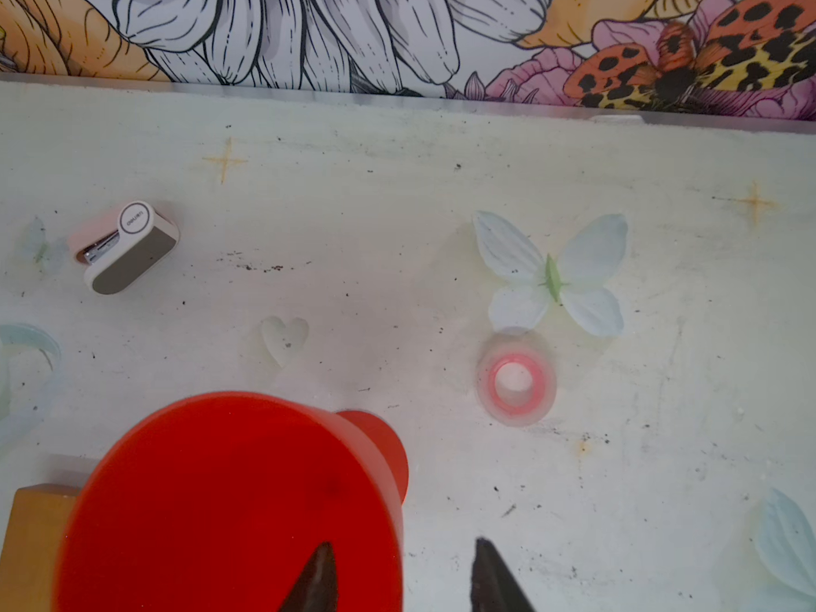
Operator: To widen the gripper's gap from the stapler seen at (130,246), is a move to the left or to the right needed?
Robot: right
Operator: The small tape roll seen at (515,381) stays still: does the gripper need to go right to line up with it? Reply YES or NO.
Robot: YES.
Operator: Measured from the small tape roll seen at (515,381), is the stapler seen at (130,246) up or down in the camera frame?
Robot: up
